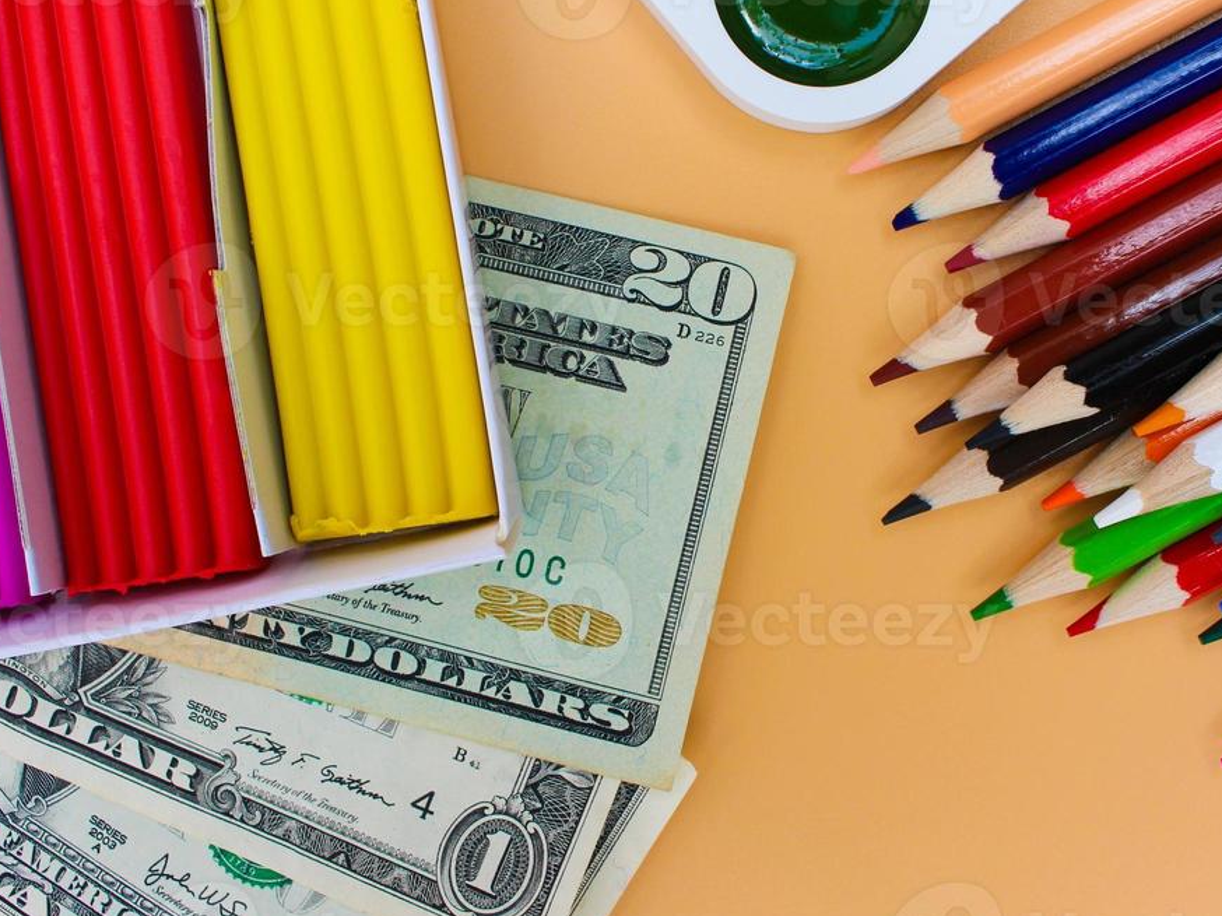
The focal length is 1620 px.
1. dist the one dollar bill at (304, 793) to the twenty dollar bill at (593, 501)? Measure in inches. Just the number.
2.0
2. Could you estimate how far the twenty dollar bill at (593, 501) is from the camera? Measure in inches. Just the number.
7.8
3. whether the spot at pixel (364, 72) is farther from the viewer than the one dollar bill at (304, 793)
Answer yes or no.
No
